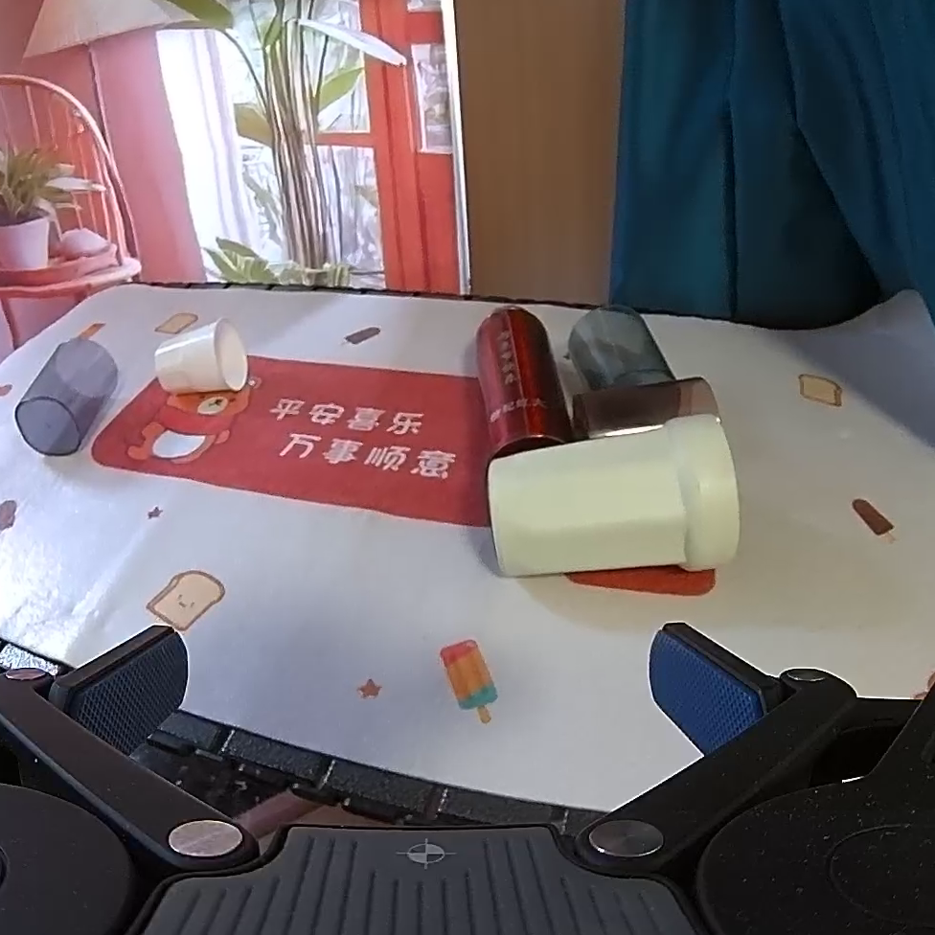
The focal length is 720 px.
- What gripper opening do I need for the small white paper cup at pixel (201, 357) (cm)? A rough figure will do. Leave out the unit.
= 6
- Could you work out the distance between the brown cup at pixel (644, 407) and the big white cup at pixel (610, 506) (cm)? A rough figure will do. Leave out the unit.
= 11
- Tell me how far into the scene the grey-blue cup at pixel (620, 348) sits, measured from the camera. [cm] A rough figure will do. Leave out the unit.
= 52
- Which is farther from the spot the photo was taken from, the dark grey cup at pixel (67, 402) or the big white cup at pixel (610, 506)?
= dark grey cup
